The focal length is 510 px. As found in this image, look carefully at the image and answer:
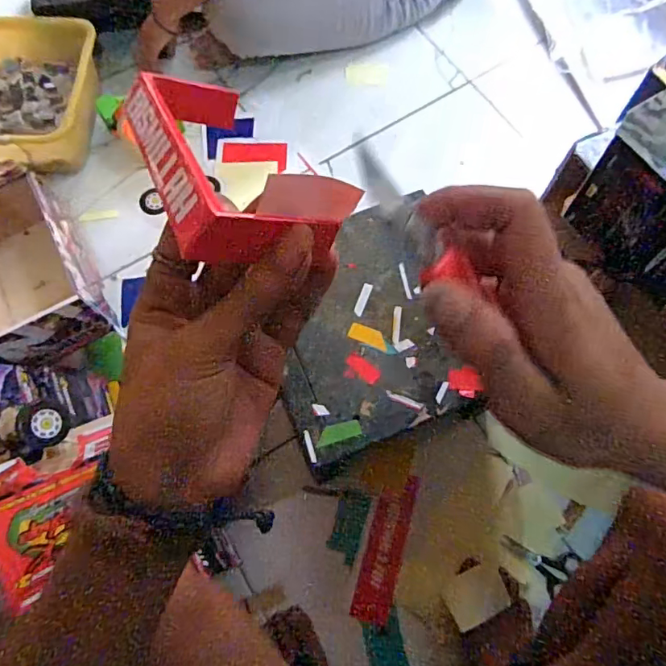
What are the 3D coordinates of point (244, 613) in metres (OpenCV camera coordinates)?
(-0.117, 0.372, 0.672)

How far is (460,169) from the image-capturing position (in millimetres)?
911

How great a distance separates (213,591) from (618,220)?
2.147ft

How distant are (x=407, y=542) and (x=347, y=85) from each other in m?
0.82

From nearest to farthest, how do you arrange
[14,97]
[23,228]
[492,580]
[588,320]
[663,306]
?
[588,320] < [663,306] < [492,580] < [23,228] < [14,97]

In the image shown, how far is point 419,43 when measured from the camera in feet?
3.30

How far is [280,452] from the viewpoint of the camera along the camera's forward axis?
0.73m

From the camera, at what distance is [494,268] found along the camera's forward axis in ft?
0.64

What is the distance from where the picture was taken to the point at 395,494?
0.73 meters

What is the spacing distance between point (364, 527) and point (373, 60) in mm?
859

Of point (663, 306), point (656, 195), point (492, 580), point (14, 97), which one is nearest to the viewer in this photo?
point (656, 195)

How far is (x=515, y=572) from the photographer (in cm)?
69.0

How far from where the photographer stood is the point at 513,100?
36.69 inches

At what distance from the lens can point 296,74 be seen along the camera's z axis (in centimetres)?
98.5

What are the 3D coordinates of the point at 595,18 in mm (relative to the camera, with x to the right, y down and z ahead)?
(480, -574, 929)

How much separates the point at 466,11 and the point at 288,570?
1.07 m

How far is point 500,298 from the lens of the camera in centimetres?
19.6

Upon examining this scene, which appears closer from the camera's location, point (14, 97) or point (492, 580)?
point (492, 580)

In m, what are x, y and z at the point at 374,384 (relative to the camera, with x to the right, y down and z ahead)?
(0.048, 0.059, 0.577)

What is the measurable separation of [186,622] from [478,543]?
0.40 metres

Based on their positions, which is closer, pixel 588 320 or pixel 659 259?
pixel 588 320

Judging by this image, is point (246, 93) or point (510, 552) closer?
point (510, 552)

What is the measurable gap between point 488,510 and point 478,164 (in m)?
0.58
